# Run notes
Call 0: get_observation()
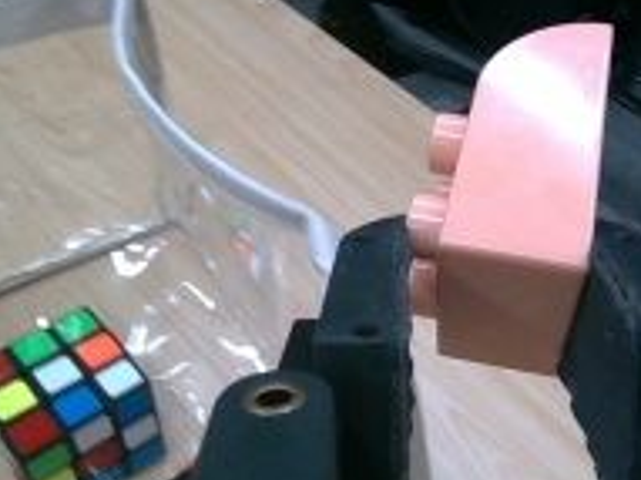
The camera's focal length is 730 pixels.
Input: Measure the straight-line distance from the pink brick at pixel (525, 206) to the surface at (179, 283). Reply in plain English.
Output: Measured point to point, the pink brick at pixel (525, 206) and the surface at (179, 283) are 0.359 m apart.
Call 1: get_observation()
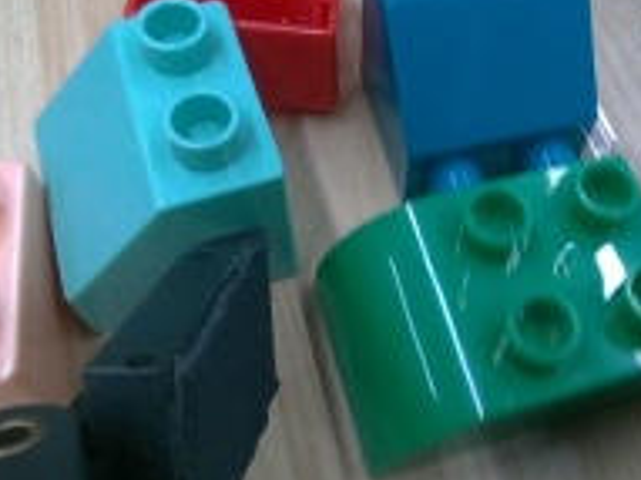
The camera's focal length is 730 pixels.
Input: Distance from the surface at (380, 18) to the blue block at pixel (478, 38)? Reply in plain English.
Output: The distance from the blue block at pixel (478, 38) to the surface at (380, 18) is 0.014 m.
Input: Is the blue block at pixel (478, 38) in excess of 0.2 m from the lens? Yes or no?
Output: No
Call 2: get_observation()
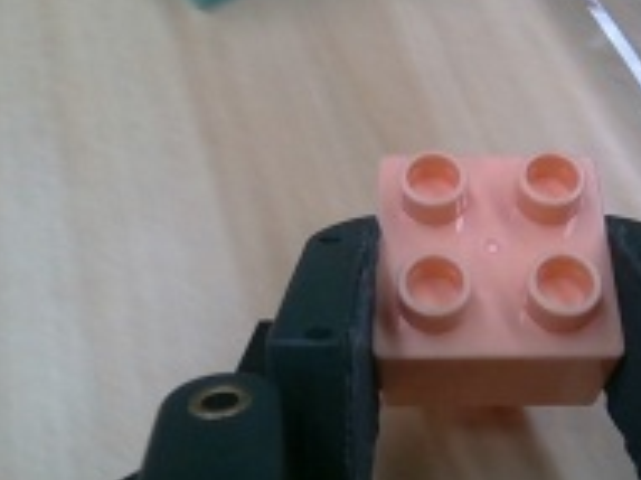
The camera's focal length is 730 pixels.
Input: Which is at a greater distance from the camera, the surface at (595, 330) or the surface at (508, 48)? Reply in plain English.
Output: Of the surface at (595, 330) and the surface at (508, 48), the more distant from the viewpoint is the surface at (508, 48).
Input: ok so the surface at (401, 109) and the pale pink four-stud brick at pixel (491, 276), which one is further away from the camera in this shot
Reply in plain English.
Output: Between the surface at (401, 109) and the pale pink four-stud brick at pixel (491, 276), the more distant from the lens is the surface at (401, 109).
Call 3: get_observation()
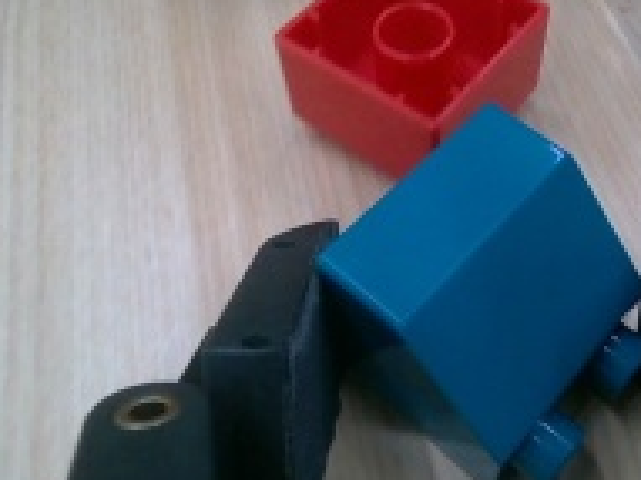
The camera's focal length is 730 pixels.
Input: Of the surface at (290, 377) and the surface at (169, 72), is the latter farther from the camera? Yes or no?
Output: Yes
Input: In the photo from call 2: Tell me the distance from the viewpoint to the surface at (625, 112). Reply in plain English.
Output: The depth of the surface at (625, 112) is 0.152 m.
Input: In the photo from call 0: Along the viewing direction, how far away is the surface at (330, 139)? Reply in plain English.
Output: The estimated depth of the surface at (330, 139) from the camera is 0.542 m.
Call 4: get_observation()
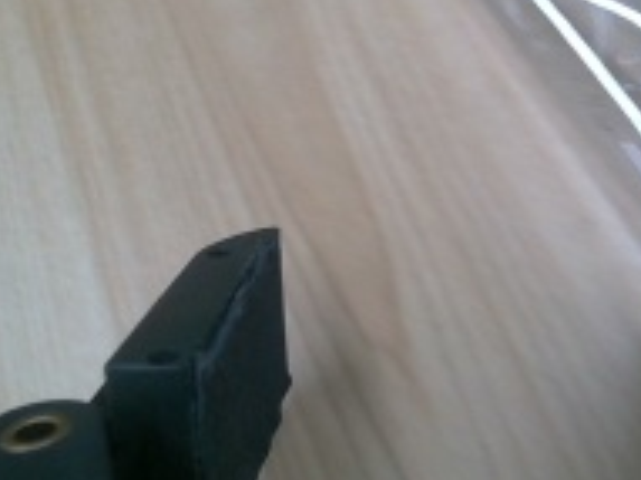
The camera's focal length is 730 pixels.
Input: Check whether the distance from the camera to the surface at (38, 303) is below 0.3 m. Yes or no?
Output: Yes
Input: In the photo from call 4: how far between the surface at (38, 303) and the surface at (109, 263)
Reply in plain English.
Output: The straight-line distance between the surface at (38, 303) and the surface at (109, 263) is 0.012 m.
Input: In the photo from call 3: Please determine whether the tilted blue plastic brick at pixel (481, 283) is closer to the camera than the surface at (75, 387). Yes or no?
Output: Yes
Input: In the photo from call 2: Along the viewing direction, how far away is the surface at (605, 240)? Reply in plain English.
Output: Along the camera's viewing axis, the surface at (605, 240) is 0.083 m out.
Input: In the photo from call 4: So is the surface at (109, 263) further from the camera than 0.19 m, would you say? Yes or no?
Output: No
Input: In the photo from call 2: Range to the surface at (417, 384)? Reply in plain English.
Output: Looking through the camera, the surface at (417, 384) is about 0.083 m away.
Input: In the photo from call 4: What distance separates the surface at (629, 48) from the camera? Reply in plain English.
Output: Along the camera's viewing axis, the surface at (629, 48) is 0.135 m out.
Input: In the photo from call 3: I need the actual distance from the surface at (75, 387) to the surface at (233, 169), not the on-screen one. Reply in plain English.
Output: The 3D distance between the surface at (75, 387) and the surface at (233, 169) comes to 0.043 m.
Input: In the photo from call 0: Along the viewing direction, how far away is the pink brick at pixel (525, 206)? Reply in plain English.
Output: From where the picture was taken, the pink brick at pixel (525, 206) is about 0.092 m away.
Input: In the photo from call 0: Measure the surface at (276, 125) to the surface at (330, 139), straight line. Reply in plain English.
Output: A string stretched from the surface at (276, 125) to the surface at (330, 139) would measure 0.041 m.
